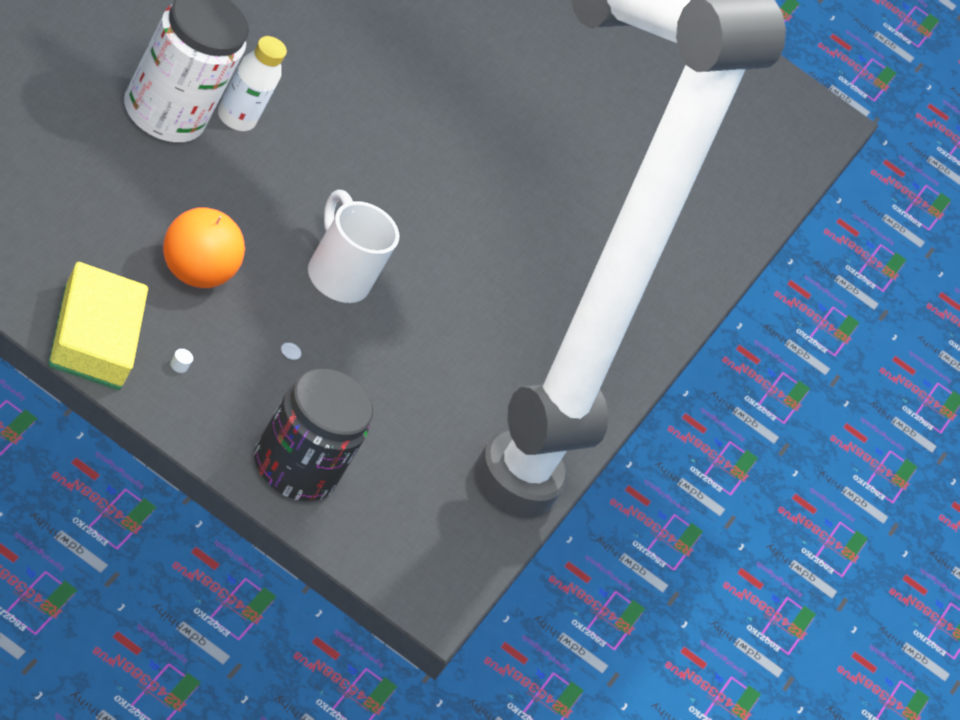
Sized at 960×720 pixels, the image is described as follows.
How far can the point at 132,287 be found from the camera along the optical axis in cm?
362.4

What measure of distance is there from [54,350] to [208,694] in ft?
3.652

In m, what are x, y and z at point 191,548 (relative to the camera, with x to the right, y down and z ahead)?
(-0.362, 0.236, 4.725)

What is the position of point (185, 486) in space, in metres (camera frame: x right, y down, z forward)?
(-0.278, 0.120, 3.562)

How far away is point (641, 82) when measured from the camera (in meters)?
4.203

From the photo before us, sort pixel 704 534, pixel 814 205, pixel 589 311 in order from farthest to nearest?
pixel 704 534
pixel 814 205
pixel 589 311

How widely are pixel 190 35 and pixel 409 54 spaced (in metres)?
0.401

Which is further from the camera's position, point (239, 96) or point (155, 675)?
point (155, 675)

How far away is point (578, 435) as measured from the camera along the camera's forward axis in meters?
3.621

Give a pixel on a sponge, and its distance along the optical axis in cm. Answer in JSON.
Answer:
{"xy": [98, 326], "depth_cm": 357.3}

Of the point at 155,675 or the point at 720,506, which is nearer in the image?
the point at 155,675

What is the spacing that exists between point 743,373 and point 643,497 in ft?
1.097

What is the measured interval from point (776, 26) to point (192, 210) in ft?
2.155

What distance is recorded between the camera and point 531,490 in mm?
3667

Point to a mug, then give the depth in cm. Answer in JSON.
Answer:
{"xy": [351, 249], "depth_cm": 373.1}

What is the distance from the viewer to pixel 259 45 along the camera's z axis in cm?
382.3

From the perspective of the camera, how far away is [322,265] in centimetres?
376.5

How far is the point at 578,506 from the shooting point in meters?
5.051

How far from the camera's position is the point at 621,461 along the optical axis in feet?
16.866
